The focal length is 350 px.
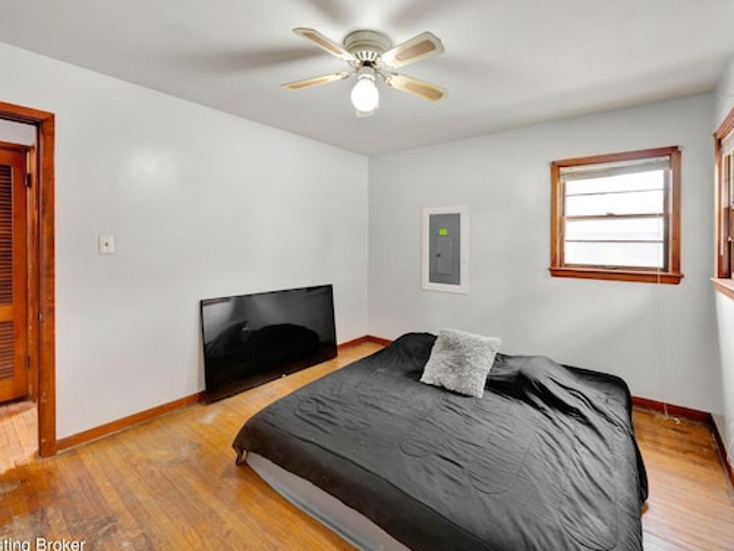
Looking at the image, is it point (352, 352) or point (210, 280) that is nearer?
point (210, 280)

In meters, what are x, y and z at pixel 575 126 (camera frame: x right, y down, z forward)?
(1.89, -1.35, 3.00)

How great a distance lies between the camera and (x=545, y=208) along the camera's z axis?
10.5ft

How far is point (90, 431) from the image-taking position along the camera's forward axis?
8.64ft

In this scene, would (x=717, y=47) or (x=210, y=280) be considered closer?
(x=717, y=47)

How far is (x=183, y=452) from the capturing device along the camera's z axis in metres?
2.47

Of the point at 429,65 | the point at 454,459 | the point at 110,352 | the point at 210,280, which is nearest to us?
the point at 454,459

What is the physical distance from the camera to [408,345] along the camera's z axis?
3189mm

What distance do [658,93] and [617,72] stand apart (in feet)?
1.98

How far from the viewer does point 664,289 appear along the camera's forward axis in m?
2.67

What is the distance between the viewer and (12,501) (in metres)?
2.06

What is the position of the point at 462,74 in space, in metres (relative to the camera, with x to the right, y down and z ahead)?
(0.65, -1.36, 2.28)

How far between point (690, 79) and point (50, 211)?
4335 mm

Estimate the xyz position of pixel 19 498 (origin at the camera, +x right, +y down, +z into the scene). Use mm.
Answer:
(-1818, 1172, 2082)

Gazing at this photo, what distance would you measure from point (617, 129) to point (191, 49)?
3.24 meters

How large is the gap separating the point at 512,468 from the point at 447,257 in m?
2.54

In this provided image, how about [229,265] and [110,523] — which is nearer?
[110,523]

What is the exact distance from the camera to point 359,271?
465 cm

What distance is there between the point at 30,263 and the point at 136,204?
1.25 metres

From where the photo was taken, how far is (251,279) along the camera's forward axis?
3.52 metres

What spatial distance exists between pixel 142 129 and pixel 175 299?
51.9 inches

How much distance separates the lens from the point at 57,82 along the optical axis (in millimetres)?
2361

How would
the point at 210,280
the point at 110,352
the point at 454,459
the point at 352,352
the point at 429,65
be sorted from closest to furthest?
the point at 454,459
the point at 429,65
the point at 110,352
the point at 210,280
the point at 352,352
